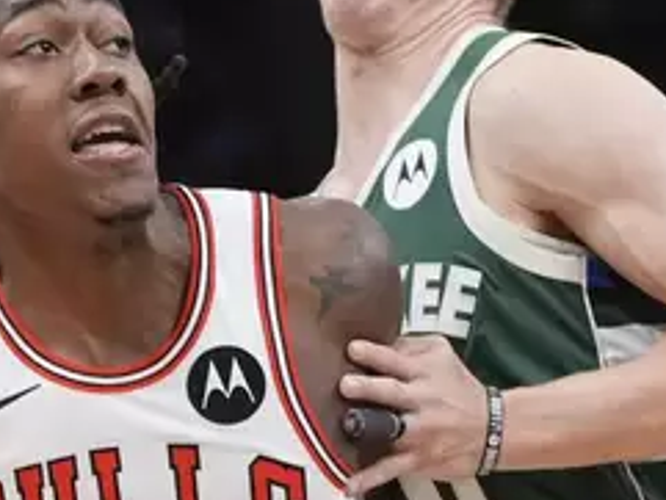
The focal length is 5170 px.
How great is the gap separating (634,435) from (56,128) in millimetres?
827

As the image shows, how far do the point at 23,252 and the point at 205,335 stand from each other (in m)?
0.34

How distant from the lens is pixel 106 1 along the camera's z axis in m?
6.73

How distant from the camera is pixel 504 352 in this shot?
277 inches

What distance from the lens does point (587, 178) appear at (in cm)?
681

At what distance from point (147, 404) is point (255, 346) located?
0.56 feet

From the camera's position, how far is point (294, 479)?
6.45 metres

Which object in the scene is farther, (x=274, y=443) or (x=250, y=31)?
(x=250, y=31)

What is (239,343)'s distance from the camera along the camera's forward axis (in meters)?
6.55

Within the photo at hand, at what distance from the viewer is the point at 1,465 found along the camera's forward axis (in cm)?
647

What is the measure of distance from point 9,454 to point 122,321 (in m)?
0.27

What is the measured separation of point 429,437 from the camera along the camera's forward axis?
21.1 ft

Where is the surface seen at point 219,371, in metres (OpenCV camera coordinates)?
(-0.14, 0.15, 6.52)

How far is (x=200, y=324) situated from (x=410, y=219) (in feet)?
2.23

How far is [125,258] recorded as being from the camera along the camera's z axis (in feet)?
21.9

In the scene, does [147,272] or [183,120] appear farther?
[183,120]

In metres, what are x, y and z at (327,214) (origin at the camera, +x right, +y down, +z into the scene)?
(-0.01, -0.05, 6.84)

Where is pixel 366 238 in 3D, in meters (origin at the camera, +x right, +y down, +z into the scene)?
(0.04, -0.01, 6.78)

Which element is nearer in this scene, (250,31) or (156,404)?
(156,404)

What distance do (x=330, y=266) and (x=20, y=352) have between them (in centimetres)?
43

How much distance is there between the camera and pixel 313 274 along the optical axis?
6.69 metres
